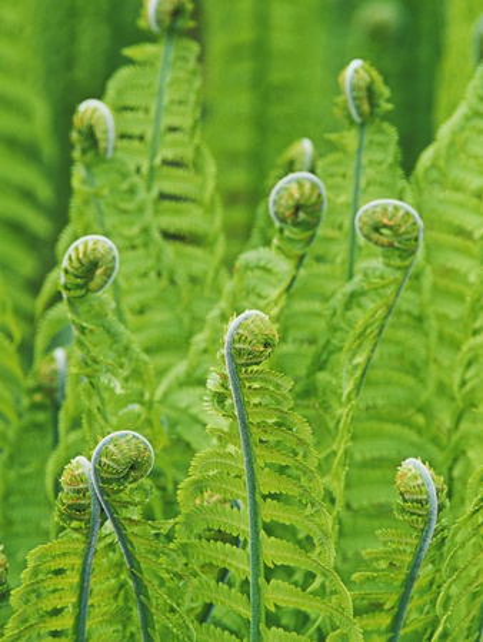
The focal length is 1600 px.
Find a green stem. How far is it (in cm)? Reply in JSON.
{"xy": [250, 484], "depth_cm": 86.4}
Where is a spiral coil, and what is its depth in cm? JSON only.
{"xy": [297, 210], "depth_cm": 98.9}
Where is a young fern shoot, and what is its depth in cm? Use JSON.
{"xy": [372, 324], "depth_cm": 97.6}
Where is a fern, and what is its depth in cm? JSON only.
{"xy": [240, 294], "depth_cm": 106.8}
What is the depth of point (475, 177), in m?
1.109
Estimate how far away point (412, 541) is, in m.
0.878
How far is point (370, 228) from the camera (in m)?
0.958
